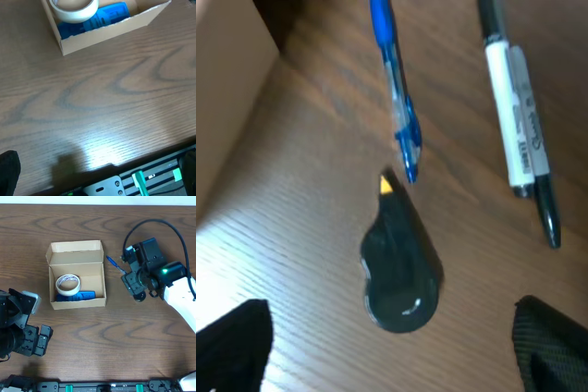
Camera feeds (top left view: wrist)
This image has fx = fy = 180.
The TCP reaches the box near (109, 30) after a tool-frame translation of 1.7 cm to the right, 4.4 cm up and 25.2 cm forward.
